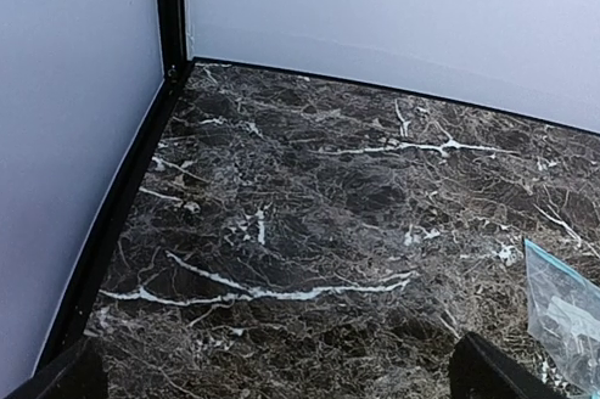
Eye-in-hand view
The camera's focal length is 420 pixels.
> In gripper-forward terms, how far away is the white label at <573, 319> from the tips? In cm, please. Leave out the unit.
16.9
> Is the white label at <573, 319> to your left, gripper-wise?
No.
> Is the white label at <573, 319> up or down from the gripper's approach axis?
down
